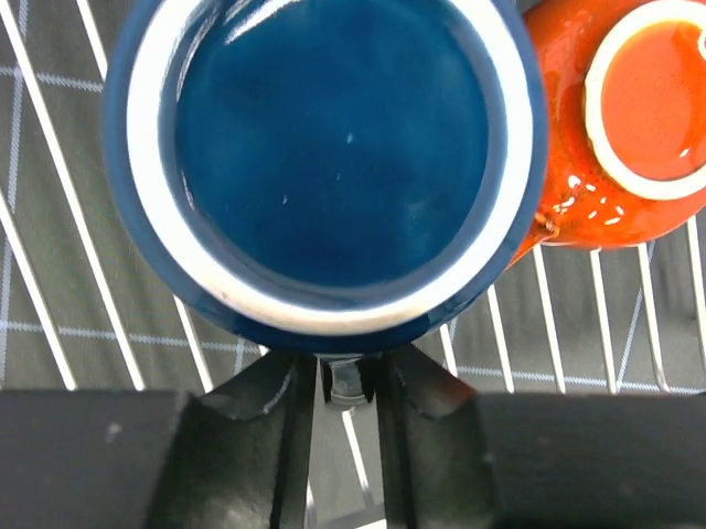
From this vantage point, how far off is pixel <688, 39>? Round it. It's 11 cm away.
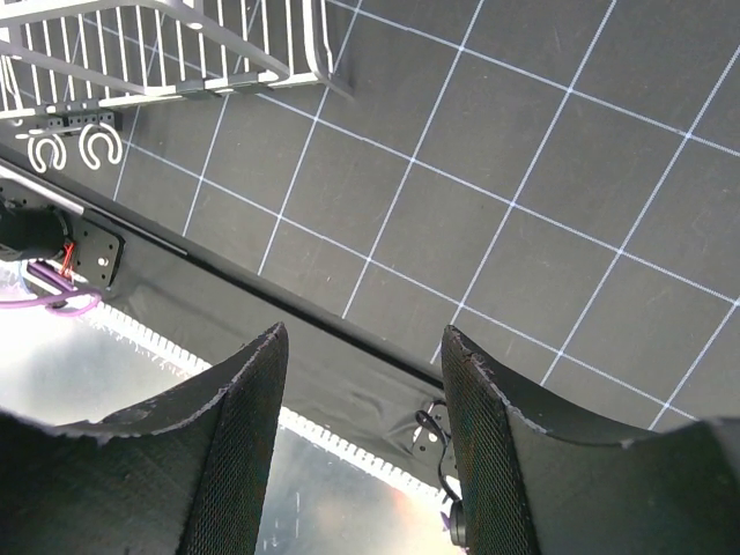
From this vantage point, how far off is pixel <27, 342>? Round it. It's 61 cm away.
